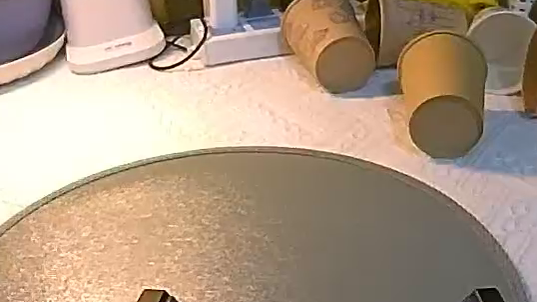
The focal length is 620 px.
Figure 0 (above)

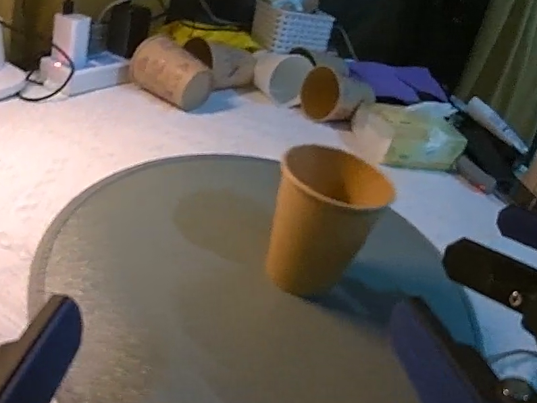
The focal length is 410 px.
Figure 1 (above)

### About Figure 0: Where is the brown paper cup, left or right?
right

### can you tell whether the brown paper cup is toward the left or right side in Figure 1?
left

